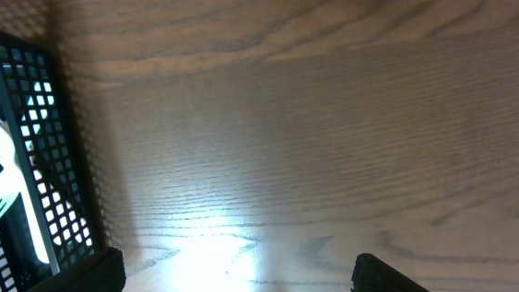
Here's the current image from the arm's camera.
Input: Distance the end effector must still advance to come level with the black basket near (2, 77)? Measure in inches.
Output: 5.9 inches along the approach axis.
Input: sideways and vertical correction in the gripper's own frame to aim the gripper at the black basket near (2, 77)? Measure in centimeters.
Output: You'd move 17.2 centimeters left and 3.9 centimeters up.
